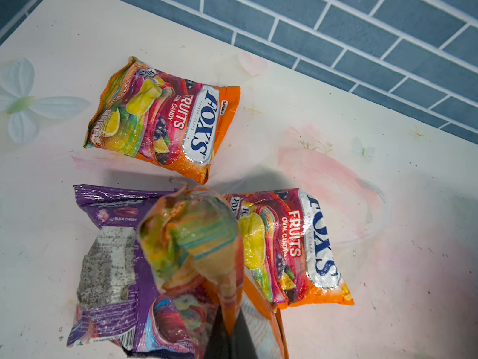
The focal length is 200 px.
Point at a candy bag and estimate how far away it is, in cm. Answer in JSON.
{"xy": [162, 118], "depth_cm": 22.1}
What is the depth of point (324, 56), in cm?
36.0
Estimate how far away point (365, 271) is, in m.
0.263
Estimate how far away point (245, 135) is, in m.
0.292
